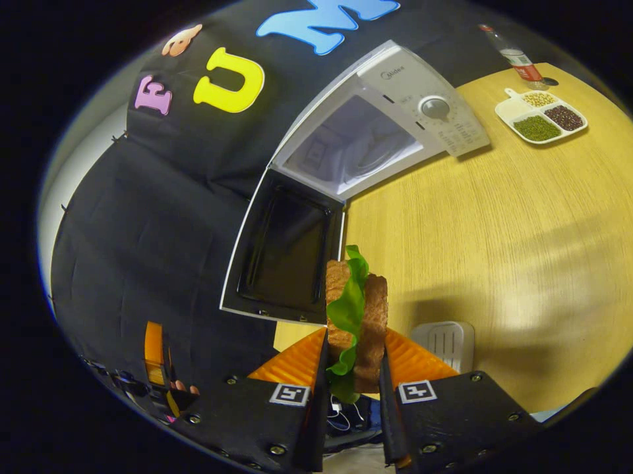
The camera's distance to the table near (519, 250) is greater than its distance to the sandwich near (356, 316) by 5.5 cm.
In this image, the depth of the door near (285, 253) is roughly 39.9 cm.
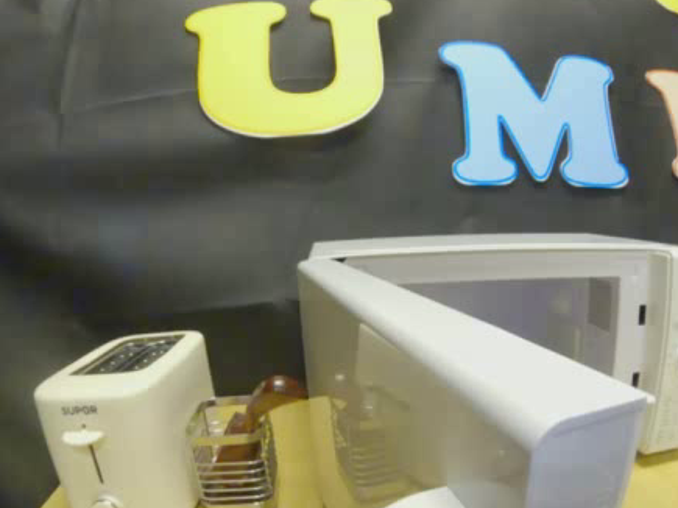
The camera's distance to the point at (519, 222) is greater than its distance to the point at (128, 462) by 45.3 cm.
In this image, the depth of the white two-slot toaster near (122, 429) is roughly 39.2 cm.
